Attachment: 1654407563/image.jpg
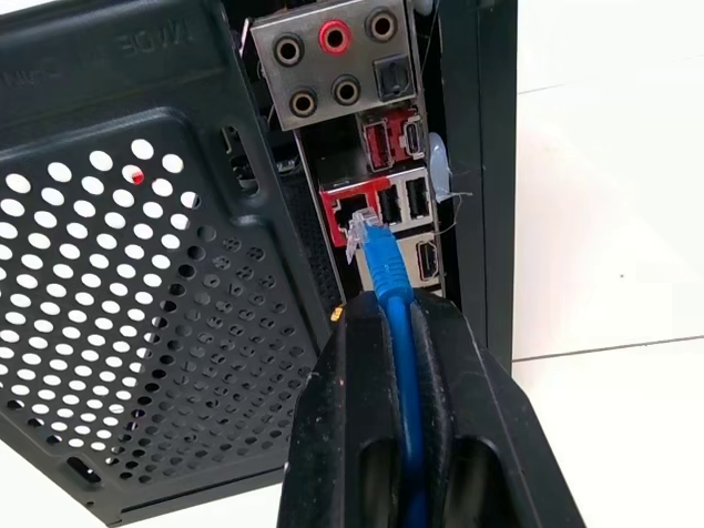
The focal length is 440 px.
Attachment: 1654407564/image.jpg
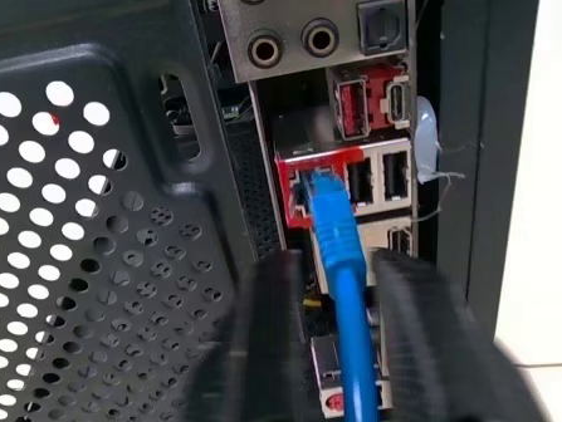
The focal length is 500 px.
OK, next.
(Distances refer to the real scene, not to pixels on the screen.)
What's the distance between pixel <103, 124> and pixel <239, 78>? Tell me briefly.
Best guess: 0.030 m.
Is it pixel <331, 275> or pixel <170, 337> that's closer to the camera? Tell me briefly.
pixel <331, 275>
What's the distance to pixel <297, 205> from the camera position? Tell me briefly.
It's about 0.122 m away.
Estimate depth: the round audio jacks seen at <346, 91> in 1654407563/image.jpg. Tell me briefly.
Roughly 0.112 m from the viewpoint.
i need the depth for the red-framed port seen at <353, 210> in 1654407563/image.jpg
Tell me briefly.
Maybe 0.131 m.
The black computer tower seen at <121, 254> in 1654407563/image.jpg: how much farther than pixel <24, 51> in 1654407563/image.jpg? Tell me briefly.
0.030 m, approximately.
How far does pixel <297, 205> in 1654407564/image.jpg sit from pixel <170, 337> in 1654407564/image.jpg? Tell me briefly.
My estimate is 0.055 m.
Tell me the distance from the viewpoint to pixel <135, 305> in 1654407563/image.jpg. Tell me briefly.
Roughly 0.133 m.
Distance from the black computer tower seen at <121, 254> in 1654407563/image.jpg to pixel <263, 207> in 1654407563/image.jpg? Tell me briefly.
About 0.042 m apart.
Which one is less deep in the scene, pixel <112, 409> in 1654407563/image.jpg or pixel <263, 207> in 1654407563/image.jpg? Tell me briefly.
Pixel <263, 207> in 1654407563/image.jpg, it seems.
